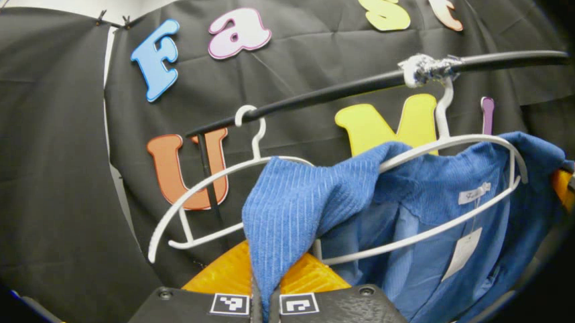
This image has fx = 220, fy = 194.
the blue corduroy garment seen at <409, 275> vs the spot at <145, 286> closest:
the blue corduroy garment seen at <409, 275>
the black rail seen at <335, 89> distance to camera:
8.2 inches
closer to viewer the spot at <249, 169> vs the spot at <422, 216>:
the spot at <422, 216>
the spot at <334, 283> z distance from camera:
3.4 inches
